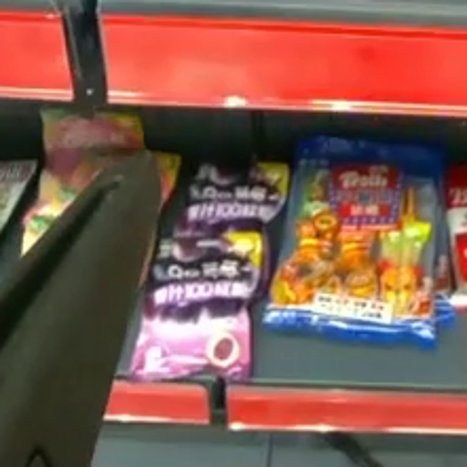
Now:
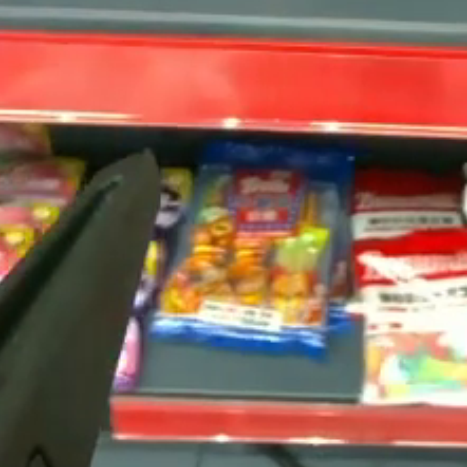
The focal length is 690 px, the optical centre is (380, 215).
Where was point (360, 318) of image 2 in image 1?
[466, 310]
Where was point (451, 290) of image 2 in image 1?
out of view
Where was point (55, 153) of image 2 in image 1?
[148, 147]
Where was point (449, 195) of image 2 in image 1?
out of view
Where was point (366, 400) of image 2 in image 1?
out of view
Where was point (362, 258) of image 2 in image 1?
out of view
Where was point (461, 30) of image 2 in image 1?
out of view
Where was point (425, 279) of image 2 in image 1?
out of view
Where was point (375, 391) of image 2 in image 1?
out of view
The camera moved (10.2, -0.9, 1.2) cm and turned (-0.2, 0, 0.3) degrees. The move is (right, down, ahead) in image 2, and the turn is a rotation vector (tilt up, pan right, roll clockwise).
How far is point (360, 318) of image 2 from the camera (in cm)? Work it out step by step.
In image 1: (466, 310)
Lens distortion: small
Without the rotation = (466, 310) rotated by (0.2, 0, -0.3) degrees = (466, 307)
Disparity in x = 466 - 360 = 106 px
Pixels from centre = 466 - 380 = 86 px
Depth = (focal length × move right - pixels from centre × move ahead) / disparity = (690 × 10.2 - 86 × 1.2) / 106 = (7038 - 103.2) / 106 = 6934.8 / 106 = 65.4 cm
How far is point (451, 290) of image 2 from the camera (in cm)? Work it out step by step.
In image 1: out of view, so can't triangulate
Depth by eye ≈ 64.3 cm
